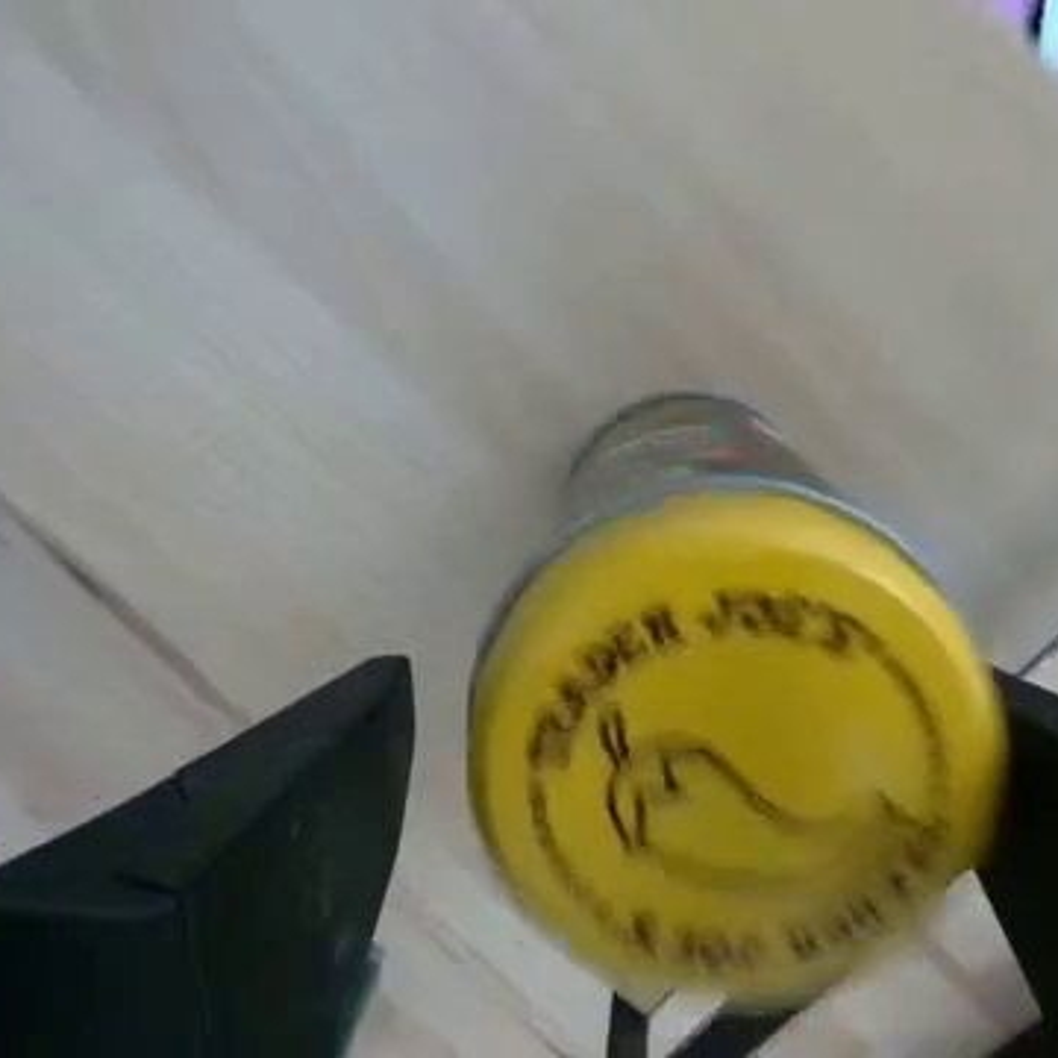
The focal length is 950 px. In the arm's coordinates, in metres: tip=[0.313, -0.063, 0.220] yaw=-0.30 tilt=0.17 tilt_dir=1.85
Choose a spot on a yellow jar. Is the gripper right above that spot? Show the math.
Yellow jar: at (733, 736)
Going straight down, the gripper lands at: (678, 696)
Offset right in the image ≈ 0.005 m
Offset up in the image ≈ 0.007 m (measured in the arm's xy plane; from this camera angle, the point appears below the landing spot)
Image right, in the arm's axes = (cos(yaw), sin(yaw)) = (cos(-0.30), sin(-0.30)) = (0.955, -0.296)
Image up, in the arm's axes = (-sin(yaw), cos(yaw)) = (0.296, 0.955)
Move = offset right × image right + offset up × image up = 0.005 × (0.955, -0.296) + 0.007 × (0.296, 0.955) = (0.007, 0.005) m
Target = tip + move = (0.313, -0.063) + (0.007, 0.005) = (0.320, -0.058) m
Distance to move = √(0.007² + 0.005²) = 0.009 m
Lined up (within 0.02 m)? 0.009 < 0.02, so yes
